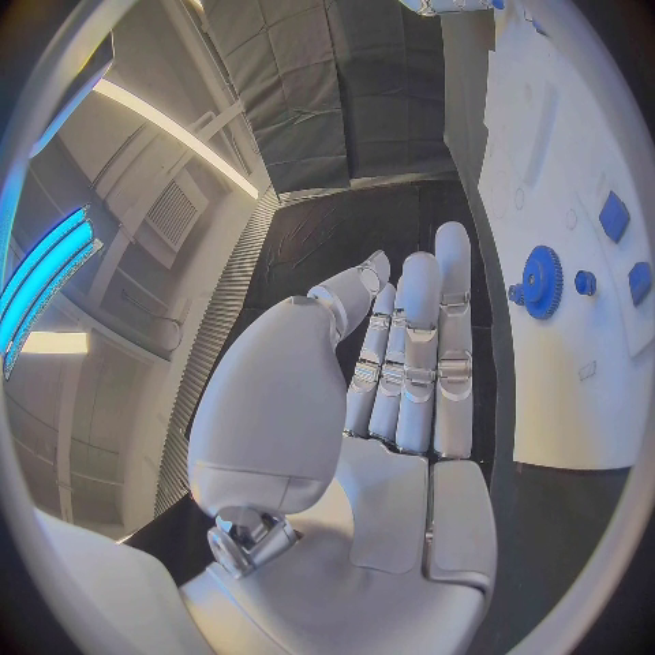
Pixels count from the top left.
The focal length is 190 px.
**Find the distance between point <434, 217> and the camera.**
That's 80.0 centimeters.

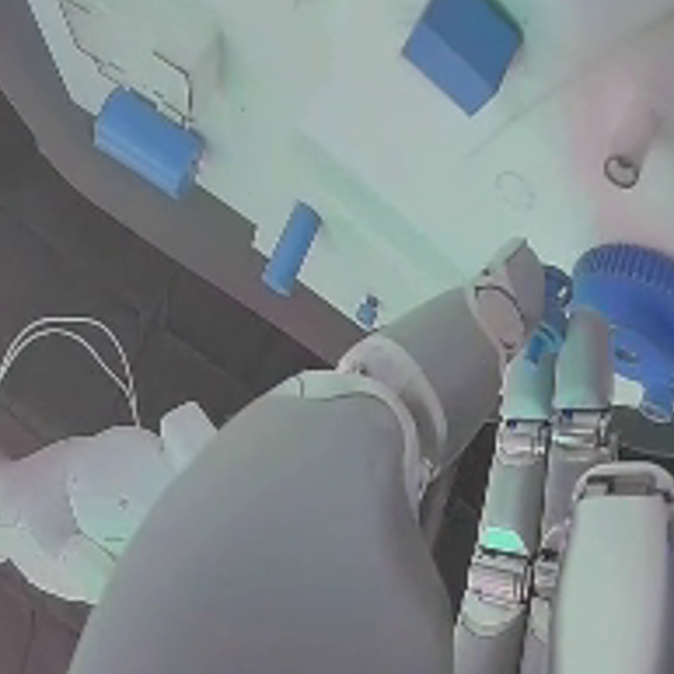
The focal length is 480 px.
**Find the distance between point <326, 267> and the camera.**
That's 30.1 centimeters.

